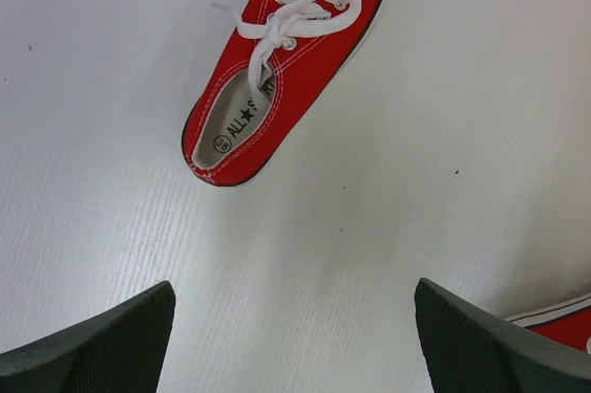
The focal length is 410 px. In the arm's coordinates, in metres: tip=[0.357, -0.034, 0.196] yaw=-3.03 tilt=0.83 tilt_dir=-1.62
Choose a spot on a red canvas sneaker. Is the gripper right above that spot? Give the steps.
Red canvas sneaker: at (297, 31)
Going straight down, the gripper lands at: (255, 246)
Error right in the picture ≈ 0.024 m
Error up in the picture ≈ 0.142 m
Picture right, in the arm's axes = (cos(yaw), sin(yaw)) = (cos(-3.03), sin(-3.03)) = (-0.994, -0.111)
Picture up, in the arm's axes = (-sin(yaw), cos(yaw)) = (0.111, -0.994)
Move = error right · picture right + error up · picture up = 0.024 · (-0.994, -0.111) + 0.142 · (0.111, -0.994) = (-0.008, -0.144) m
New position = tip + move = (0.357, -0.034) + (-0.008, -0.144) = (0.349, -0.178) m
Distance to move = √((-0.008)² + (-0.144)²) = 0.144 m
Lined up (within 0.02 m)? 0.144 ≥ 0.02, so no
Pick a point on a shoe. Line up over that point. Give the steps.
Shoe: at (587, 324)
Going straight down, the gripper lands at: (255, 246)
Error right in the picture ≈ 0.269 m
Error up in the picture ≈ -0.067 m
Picture right, in the arm's axes = (cos(yaw), sin(yaw)) = (cos(-3.03), sin(-3.03)) = (-0.994, -0.111)
Picture up, in the arm's axes = (-sin(yaw), cos(yaw)) = (0.111, -0.994)
Move = error right · picture right + error up · picture up = 0.269 · (-0.994, -0.111) + (-0.067) · (0.111, -0.994) = (-0.275, 0.037) m
New position = tip + move = (0.357, -0.034) + (-0.275, 0.037) = (0.082, 0.003) m
Distance to move = √((-0.275)² + 0.037²) = 0.277 m
Lined up before the move (within 0.02 m)? 0.277 ≥ 0.02, so no
